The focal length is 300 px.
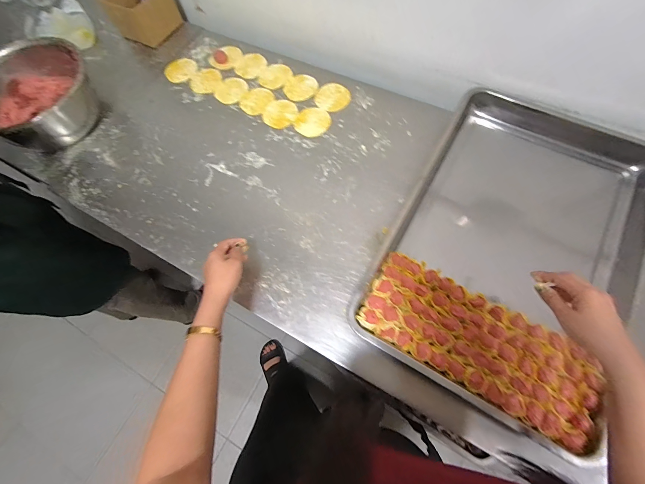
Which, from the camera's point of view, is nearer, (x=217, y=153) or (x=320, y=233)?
(x=320, y=233)

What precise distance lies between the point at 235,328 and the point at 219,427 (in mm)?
362

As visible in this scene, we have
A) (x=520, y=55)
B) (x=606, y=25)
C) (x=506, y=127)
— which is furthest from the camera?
(x=506, y=127)

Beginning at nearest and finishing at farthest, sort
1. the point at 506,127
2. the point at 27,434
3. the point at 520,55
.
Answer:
the point at 520,55 → the point at 506,127 → the point at 27,434

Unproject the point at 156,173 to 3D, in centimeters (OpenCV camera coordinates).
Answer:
(-37.6, -15.4, 66.2)

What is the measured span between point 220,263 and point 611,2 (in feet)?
2.425

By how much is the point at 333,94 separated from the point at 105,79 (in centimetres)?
62.0

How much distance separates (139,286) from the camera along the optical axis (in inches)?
35.88

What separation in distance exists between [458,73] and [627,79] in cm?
28.2

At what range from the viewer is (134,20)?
2.525ft

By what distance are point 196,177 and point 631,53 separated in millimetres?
828

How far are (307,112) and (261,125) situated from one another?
114 millimetres

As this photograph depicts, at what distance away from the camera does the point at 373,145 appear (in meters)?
0.668

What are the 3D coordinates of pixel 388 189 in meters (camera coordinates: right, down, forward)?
(0.135, -0.108, 0.623)

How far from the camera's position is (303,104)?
72.2cm

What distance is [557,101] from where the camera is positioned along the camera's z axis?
2.043 ft

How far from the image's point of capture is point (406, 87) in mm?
759

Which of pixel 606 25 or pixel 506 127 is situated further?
pixel 506 127

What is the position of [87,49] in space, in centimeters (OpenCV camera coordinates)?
(-66.6, -54.6, 81.6)

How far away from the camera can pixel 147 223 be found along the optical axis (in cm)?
61.3

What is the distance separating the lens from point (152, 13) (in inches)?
30.80

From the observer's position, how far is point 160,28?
0.807m

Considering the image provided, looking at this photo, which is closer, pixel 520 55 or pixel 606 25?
pixel 606 25
